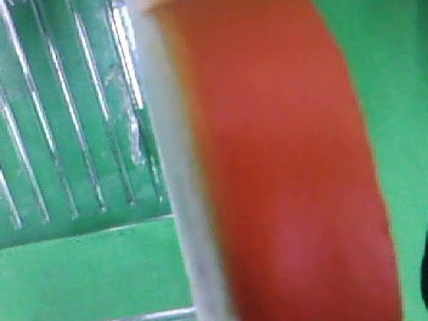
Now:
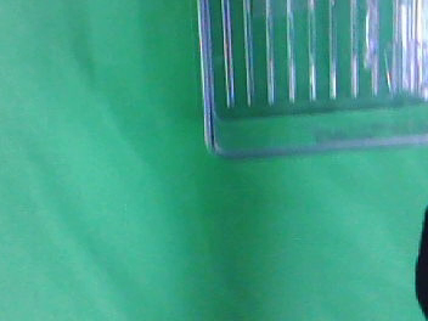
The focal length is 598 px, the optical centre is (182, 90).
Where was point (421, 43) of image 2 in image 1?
hidden
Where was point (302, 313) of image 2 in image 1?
out of view
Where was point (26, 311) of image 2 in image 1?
out of view
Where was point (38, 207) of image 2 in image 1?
out of view
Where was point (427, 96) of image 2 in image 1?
hidden
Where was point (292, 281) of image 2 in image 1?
out of view
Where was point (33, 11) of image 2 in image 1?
out of view
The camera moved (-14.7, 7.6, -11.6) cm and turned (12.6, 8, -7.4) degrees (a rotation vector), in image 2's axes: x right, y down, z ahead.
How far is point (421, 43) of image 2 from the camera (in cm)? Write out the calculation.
In image 1: hidden, so can't triangulate
Estimated depth ~ 31.5 cm
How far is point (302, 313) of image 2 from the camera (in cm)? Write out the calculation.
In image 1: out of view, so can't triangulate
Estimated depth ~ 34.1 cm
